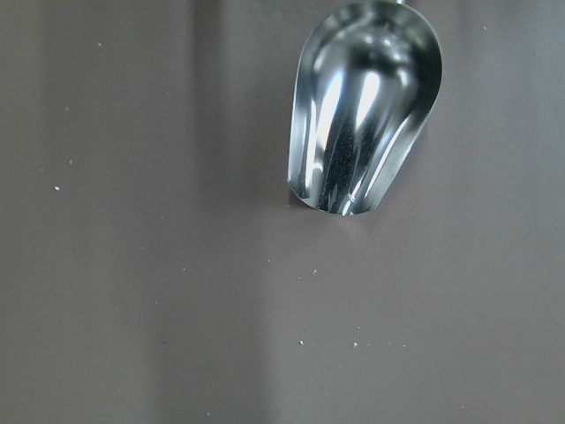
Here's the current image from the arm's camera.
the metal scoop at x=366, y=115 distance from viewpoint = 11 inches
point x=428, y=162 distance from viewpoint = 12 inches
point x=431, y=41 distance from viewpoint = 11 inches
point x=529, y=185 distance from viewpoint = 12 inches
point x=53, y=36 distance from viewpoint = 13 inches
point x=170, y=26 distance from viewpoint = 13 inches
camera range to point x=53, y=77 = 13 inches
